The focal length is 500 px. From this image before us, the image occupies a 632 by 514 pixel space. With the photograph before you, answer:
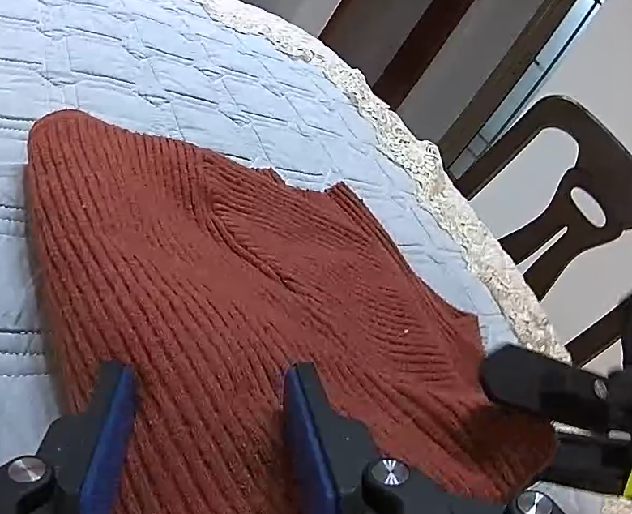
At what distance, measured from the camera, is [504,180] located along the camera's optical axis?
83.5cm

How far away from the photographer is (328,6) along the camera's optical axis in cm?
230.6

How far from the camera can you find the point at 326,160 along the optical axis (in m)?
0.362

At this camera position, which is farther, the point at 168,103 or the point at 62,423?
the point at 168,103

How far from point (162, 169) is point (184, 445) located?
12.2cm

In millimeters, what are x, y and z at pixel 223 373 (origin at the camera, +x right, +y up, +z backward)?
(-23, -30, -126)

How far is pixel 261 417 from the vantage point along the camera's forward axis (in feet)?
0.404

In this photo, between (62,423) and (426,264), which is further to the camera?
(426,264)

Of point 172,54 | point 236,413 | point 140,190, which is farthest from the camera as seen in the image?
point 172,54

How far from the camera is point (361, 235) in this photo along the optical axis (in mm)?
267

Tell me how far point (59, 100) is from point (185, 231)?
12.8cm

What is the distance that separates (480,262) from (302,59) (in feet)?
0.922

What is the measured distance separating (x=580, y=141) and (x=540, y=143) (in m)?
0.078

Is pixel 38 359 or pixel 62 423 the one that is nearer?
pixel 62 423

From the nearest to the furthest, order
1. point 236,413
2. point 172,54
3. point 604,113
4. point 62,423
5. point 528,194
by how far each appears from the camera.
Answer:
point 62,423
point 236,413
point 172,54
point 528,194
point 604,113

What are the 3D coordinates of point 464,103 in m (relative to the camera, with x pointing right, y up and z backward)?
(0.962, 0.933, -2.933)

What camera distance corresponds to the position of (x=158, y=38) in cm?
35.2

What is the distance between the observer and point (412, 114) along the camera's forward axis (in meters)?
3.154

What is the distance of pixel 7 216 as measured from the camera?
16.6 cm

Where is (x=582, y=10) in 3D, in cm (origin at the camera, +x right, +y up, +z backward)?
(162.8, 136.6, -234.6)

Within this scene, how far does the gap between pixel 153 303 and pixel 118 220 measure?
0.042m

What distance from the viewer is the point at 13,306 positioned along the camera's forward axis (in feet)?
0.474

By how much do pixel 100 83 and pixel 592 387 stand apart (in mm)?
289
